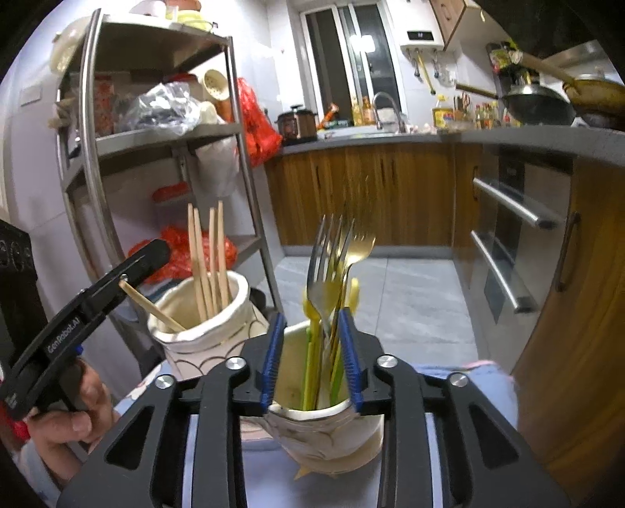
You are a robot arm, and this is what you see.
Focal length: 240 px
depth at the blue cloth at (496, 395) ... 16.9 cm
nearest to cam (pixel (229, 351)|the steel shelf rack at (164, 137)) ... Pixel (229, 351)
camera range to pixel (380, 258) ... 156.0 cm
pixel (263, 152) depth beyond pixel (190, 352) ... 111.3 cm
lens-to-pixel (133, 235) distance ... 70.5 cm
